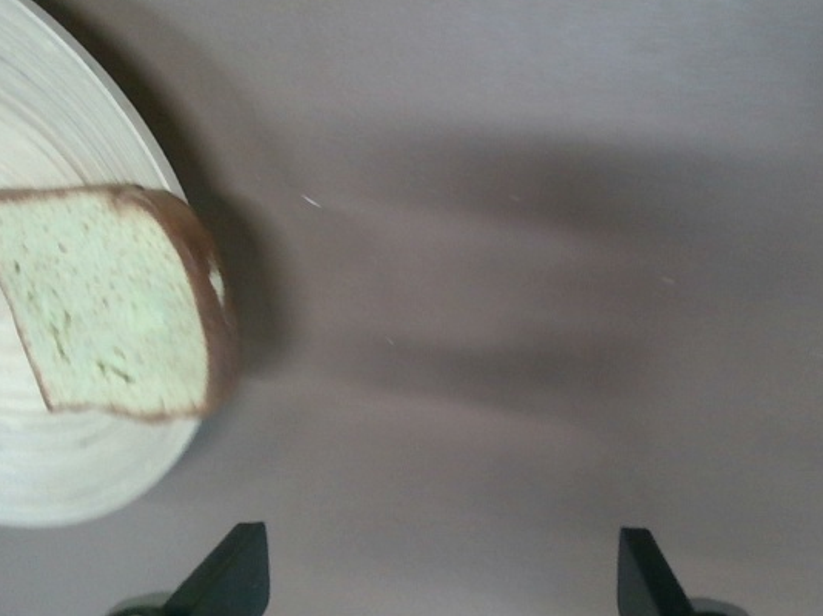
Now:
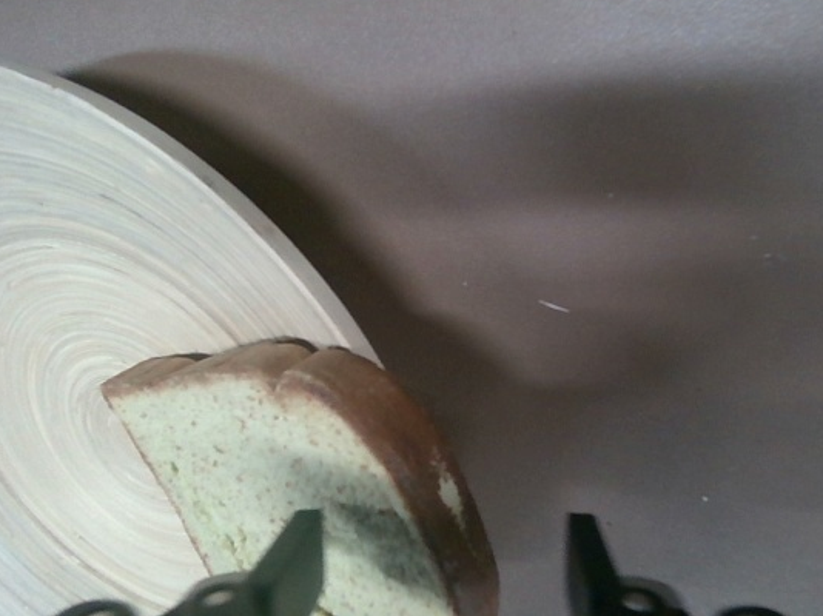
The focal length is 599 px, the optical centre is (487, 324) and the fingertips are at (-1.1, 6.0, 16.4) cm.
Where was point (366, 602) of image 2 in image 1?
[153, 357]
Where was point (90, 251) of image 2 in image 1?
out of view
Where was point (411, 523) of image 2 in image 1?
[189, 292]
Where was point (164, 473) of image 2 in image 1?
[5, 272]
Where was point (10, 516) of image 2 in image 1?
out of view
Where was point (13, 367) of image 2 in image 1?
out of view
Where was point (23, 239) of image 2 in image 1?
out of view
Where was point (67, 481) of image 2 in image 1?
out of view
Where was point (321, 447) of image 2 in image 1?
[141, 243]
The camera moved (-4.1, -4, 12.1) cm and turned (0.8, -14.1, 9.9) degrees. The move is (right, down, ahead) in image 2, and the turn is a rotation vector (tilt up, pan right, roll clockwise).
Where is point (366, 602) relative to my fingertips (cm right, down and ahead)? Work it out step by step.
Match in image 1: (153, 357)
Lens distortion: small
Corrected for the turn = (153, 357) rotated by (-0.8, 14.1, -9.9) degrees = (335, 402)
Parallax in y = 402 − 602 = -200 px
Pixels from centre = 402 − 324 = 78 px
Depth = (focal length × move down − pixels from centre × move ahead) ÷ parallax = (599 × (-4) − 78 × 12.1) ÷ (-200) = (-2396 − 943.8) ÷ (-200) = -3339.8 ÷ (-200) = 16.7 cm
Right of the camera ≈ -3.4 cm
Down from the camera ≈ 7.9 cm
Offset = (right, down, depth) − fingertips = (-3.4, 7.9, 16.7) − (-1.1, 6.0, 16.4) = (-2.3, 1.9, 0.3) cm
If I closed now, would that point be between the fingertips? no
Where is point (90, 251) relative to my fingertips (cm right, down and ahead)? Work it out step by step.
Match in image 1: out of view, so can't triangulate
Depth ≈ 20.4 cm
Right of the camera ≈ -13.7 cm
Down from the camera ≈ -2.5 cm
Offset = (right, down, depth) − fingertips = (-13.7, -2.5, 20.4) − (-1.1, 6.0, 16.4) = (-12.6, -8.5, 4.0) cm
If I closed now, would that point be between the fingertips? no
